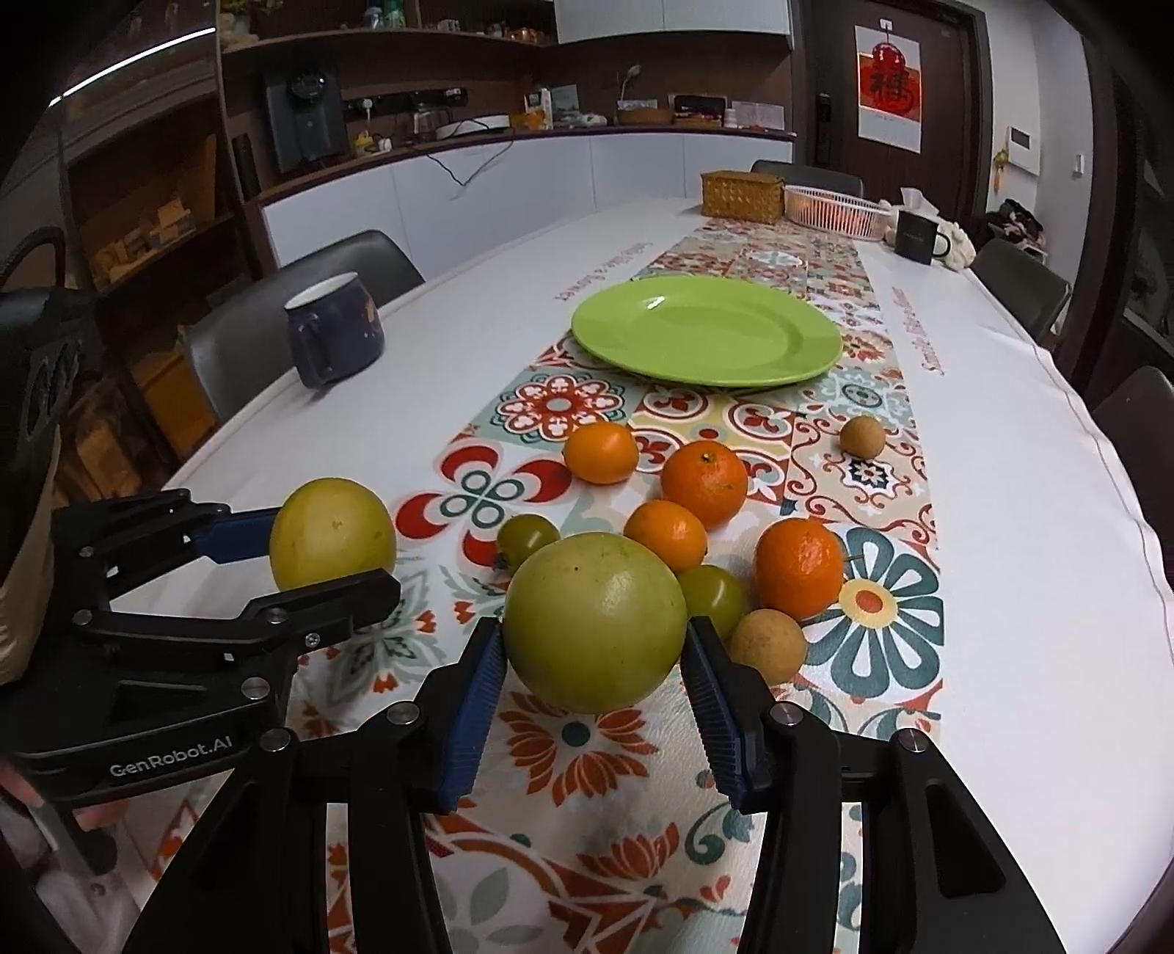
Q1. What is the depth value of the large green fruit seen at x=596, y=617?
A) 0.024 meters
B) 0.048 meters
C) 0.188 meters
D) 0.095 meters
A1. D) 0.095 meters

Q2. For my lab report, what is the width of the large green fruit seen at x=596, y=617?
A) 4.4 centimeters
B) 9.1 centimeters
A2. A) 4.4 centimeters

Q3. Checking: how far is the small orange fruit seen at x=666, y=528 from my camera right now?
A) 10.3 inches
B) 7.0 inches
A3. B) 7.0 inches

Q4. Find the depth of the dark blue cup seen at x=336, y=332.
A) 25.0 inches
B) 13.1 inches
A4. B) 13.1 inches

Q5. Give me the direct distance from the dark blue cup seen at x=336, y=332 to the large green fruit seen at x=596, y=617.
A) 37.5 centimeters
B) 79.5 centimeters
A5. A) 37.5 centimeters

